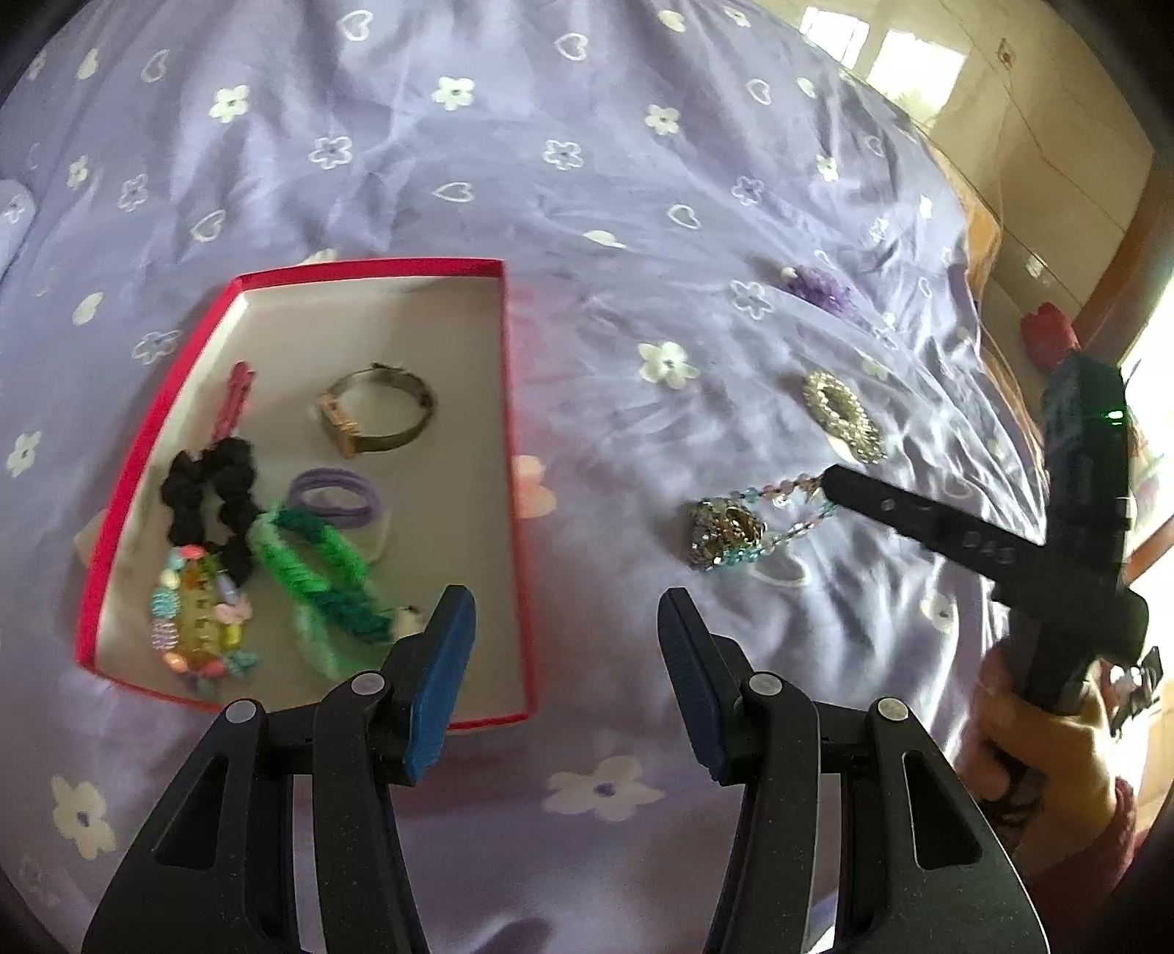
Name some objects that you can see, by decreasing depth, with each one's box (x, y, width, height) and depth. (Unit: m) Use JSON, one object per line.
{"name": "purple hair tie", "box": [781, 266, 72, 51], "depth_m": 0.392}
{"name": "red hair clip", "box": [210, 361, 46, 84], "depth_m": 0.211}
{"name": "wristwatch", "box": [317, 363, 120, 96], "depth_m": 0.199}
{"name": "purple hair tie", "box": [286, 467, 97, 63], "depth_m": 0.180}
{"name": "black hair scrunchie", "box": [161, 437, 101, 149], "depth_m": 0.175}

